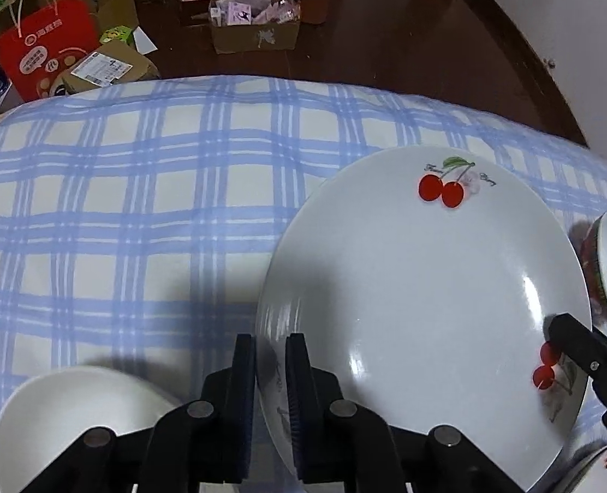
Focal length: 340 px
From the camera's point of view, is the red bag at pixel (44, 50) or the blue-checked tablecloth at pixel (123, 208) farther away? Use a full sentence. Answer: Of the blue-checked tablecloth at pixel (123, 208) and the red bag at pixel (44, 50), the more distant from the viewpoint is the red bag.
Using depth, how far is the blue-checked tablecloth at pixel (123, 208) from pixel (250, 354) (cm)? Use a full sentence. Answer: Measured in 3D, the distance from the blue-checked tablecloth at pixel (123, 208) to pixel (250, 354) is 14.9 centimetres.
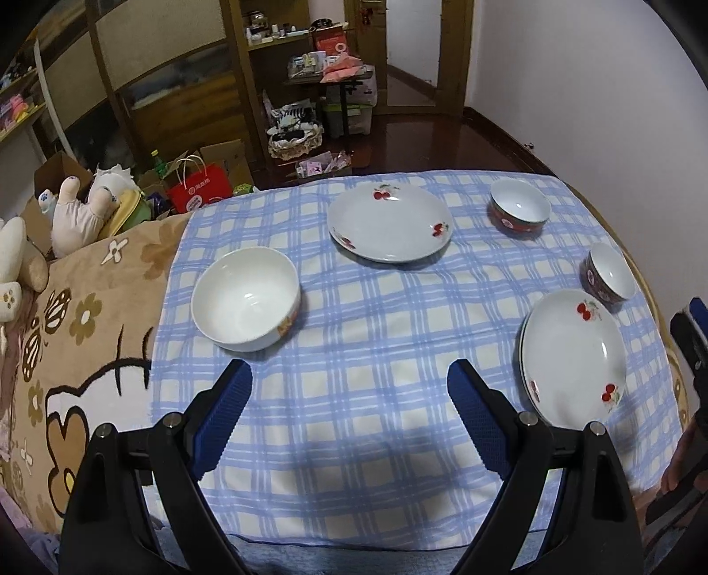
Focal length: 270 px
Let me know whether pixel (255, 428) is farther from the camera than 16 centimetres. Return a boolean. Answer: True
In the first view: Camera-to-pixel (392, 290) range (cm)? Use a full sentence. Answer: The distance between the camera and pixel (392, 290) comes out to 16.0 centimetres.
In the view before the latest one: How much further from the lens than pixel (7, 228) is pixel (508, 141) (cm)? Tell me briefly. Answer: The range offset of pixel (508, 141) beyond pixel (7, 228) is 10.5 centimetres.
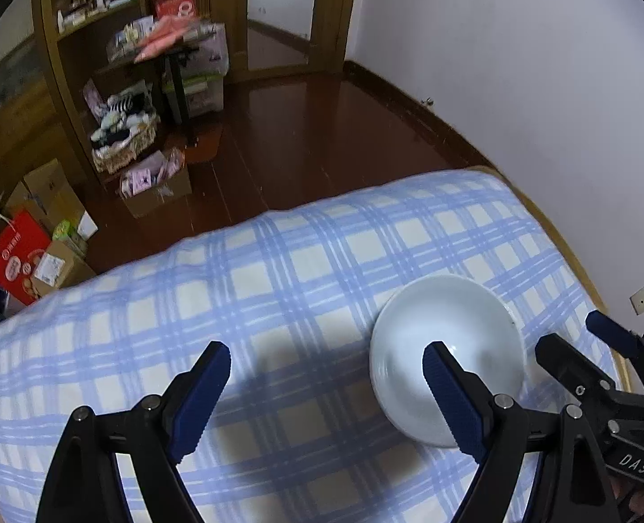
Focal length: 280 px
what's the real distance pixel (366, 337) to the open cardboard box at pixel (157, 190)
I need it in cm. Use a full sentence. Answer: The direct distance between pixel (366, 337) and the open cardboard box at pixel (157, 190) works out to 83.5 centimetres.
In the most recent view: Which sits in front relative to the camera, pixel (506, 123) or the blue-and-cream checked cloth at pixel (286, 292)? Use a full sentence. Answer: Comparing pixel (506, 123) with the blue-and-cream checked cloth at pixel (286, 292), the nearer to the camera is the blue-and-cream checked cloth at pixel (286, 292).
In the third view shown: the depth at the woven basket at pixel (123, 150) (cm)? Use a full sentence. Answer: The woven basket at pixel (123, 150) is at a depth of 71.4 centimetres.
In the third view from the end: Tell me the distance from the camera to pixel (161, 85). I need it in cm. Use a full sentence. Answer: From where the picture was taken, pixel (161, 85) is about 24.4 centimetres away.
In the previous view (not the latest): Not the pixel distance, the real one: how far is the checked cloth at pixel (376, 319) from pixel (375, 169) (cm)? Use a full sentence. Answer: The Euclidean distance from the checked cloth at pixel (376, 319) to pixel (375, 169) measures 116.5 centimetres.
